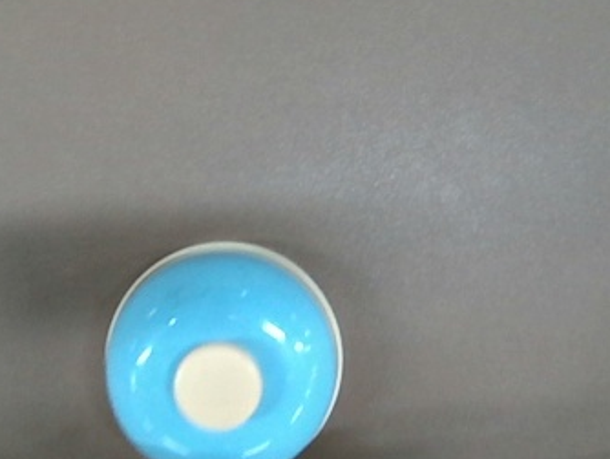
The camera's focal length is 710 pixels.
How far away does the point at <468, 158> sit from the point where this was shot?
about 20.3 cm
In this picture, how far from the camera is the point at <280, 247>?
about 20.0 cm
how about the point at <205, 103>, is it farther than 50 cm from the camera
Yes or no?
no
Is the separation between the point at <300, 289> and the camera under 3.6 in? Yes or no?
no
